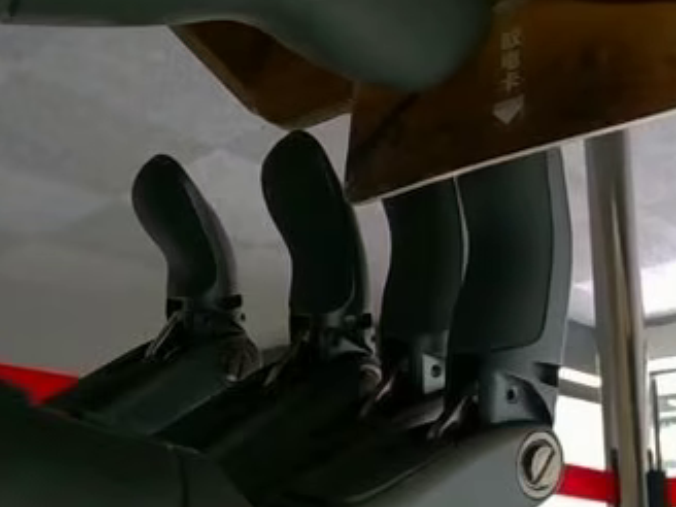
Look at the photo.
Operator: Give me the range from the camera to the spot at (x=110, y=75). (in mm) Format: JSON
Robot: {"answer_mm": 1857}
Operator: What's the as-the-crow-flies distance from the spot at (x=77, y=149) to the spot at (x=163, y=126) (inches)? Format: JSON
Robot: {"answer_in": 10.2}
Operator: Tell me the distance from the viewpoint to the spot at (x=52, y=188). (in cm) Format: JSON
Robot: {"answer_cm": 239.1}
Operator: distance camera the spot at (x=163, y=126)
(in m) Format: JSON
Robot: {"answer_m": 2.042}
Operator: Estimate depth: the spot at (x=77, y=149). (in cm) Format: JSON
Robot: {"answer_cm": 216.6}
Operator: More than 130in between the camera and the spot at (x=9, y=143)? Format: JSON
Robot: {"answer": false}
